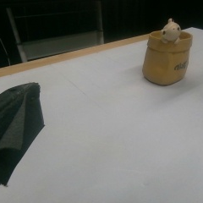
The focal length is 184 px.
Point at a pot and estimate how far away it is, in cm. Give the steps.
Location: (167, 59)
Endpoints: (146, 53), (188, 61)
Apparent span = √((188 − 146)² + (61 − 53)²) = 43 px
Actual span ≈ 7.5 cm
Depth = focal length × actual span / apparent span = 184 × 7.5 / 43 = 32.1 cm
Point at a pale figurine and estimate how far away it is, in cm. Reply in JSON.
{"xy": [171, 31], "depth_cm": 26.7}
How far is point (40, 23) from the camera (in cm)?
154.8
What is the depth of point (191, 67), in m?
0.389
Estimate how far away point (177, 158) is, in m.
0.196
